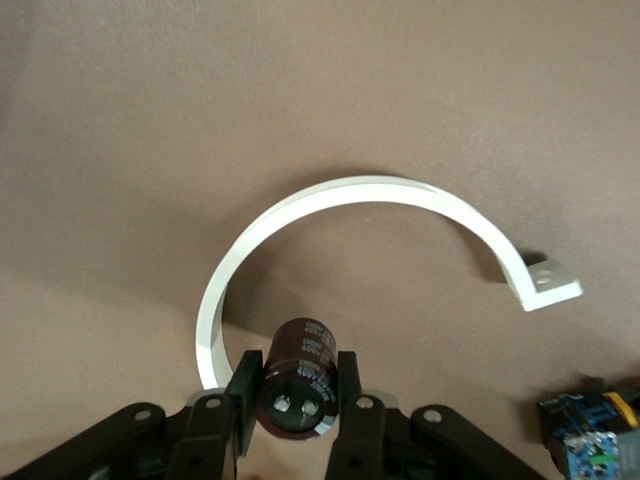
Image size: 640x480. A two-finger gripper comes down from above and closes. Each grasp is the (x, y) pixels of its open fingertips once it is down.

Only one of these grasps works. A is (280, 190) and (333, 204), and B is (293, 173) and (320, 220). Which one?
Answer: B

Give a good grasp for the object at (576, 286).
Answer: [[341, 149], [360, 223]]

